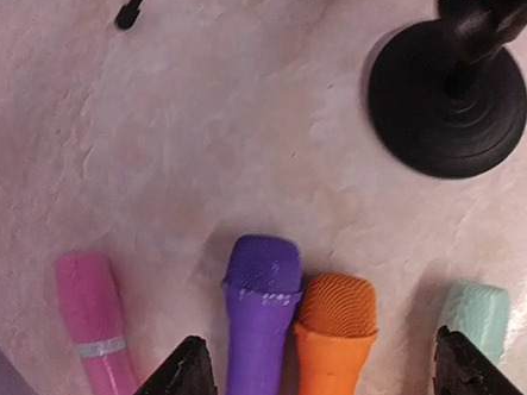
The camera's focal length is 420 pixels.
Tap the orange microphone at (334, 330) on its right side, camera view. Does the orange microphone at (334, 330) end up farther or closer, relative to the pink microphone at (88, 298)?
a: closer b: farther
a
After mirroring the image horizontally, which of the two has the larger x coordinate, the purple microphone at (263, 277) or the pink microphone at (88, 298)?
a: the purple microphone b: the pink microphone
b
